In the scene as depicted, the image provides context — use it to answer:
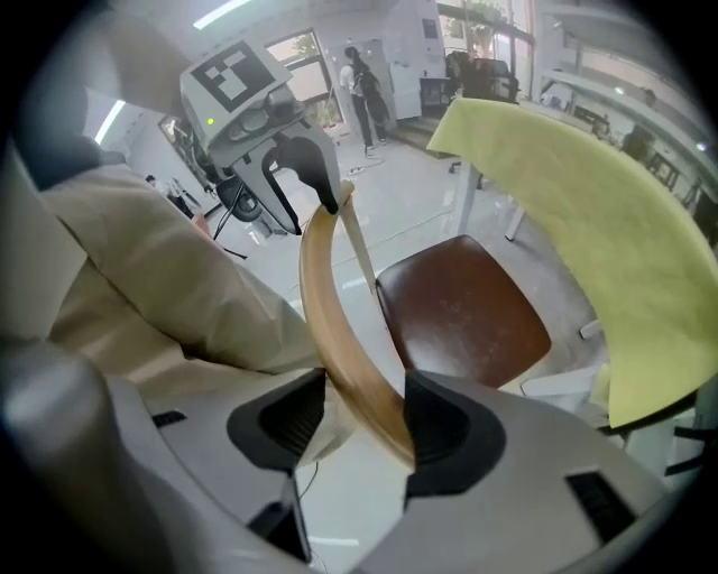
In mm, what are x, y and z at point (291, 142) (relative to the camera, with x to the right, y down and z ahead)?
(-81, -168, 151)

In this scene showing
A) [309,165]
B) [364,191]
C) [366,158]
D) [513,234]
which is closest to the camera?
[309,165]

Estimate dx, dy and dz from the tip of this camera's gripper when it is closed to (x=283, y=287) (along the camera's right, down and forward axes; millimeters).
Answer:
(-553, -63, 1036)

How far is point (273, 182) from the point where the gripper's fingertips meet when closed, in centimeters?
19.1

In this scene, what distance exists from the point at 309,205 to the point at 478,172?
1.61m

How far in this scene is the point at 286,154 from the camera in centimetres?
17.4

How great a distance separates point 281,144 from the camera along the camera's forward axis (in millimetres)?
150

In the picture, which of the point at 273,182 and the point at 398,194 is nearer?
the point at 273,182

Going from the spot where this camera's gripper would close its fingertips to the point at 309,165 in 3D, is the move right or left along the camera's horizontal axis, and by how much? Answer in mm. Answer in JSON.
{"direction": "left", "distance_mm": 60}

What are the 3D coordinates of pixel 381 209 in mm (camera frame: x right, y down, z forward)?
(161, -646, 1291)

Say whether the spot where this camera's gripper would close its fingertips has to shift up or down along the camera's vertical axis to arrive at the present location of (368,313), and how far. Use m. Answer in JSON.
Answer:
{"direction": "down", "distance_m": 0.077}

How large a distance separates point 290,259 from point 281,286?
24.6 centimetres

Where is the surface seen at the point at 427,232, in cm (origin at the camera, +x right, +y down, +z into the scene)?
(43.7, -37.3, 105.3)

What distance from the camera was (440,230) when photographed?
103.9 centimetres

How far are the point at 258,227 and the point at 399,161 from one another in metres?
1.75

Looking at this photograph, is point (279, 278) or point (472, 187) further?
point (279, 278)

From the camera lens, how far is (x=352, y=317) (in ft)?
2.96

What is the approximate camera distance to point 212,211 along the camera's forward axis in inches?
119.85

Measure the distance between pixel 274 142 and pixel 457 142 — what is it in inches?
21.32

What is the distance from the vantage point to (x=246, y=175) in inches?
5.17

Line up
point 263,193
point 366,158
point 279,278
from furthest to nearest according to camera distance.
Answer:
point 366,158 > point 279,278 > point 263,193

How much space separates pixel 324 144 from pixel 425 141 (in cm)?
262.5

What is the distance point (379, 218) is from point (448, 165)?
117.0cm

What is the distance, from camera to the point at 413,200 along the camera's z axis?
1.27m

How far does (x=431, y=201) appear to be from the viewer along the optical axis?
121.2 centimetres

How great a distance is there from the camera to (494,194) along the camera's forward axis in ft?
3.67
